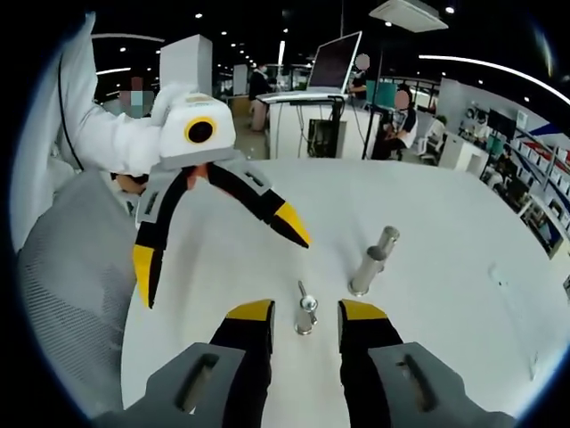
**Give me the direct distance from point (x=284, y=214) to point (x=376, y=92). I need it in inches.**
roughly 70.0 in

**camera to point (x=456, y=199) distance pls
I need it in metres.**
roughly 0.394 m

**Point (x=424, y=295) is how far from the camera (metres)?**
roughly 0.189 m

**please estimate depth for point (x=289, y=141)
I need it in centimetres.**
roughly 192.3 cm

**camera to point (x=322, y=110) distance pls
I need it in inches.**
roughly 66.1 in

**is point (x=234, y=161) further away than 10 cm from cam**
yes

